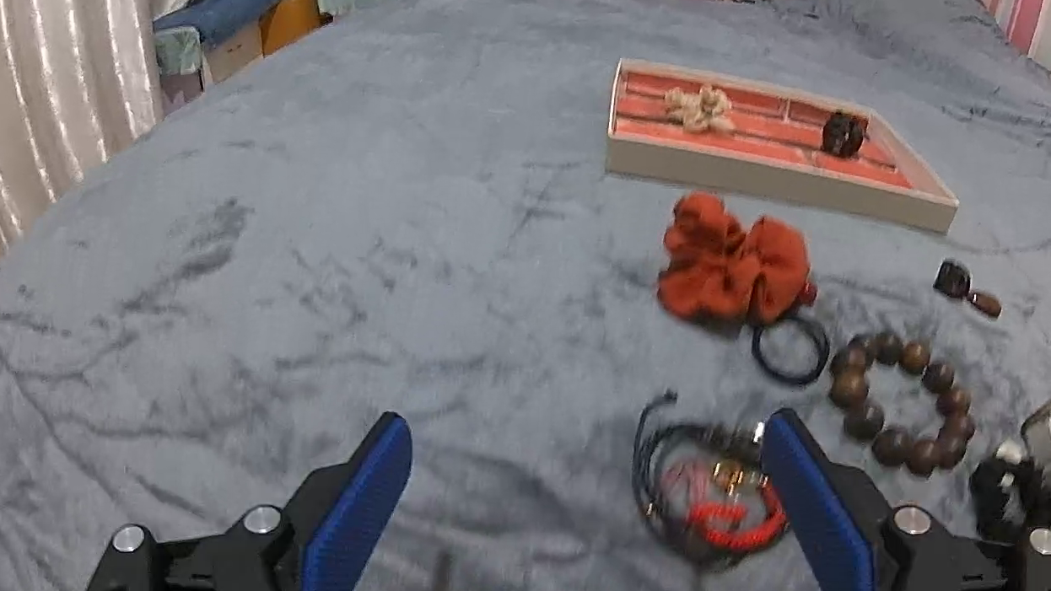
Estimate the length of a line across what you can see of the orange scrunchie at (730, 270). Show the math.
Physical span ≈ 8.6 cm
Edge pixels: (663, 248), (813, 284)
Span in pixels = √((813 - 663)² + (284 - 248)²) = 154 px
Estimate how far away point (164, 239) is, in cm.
28.1
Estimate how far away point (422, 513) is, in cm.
17.8
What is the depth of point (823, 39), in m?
1.126
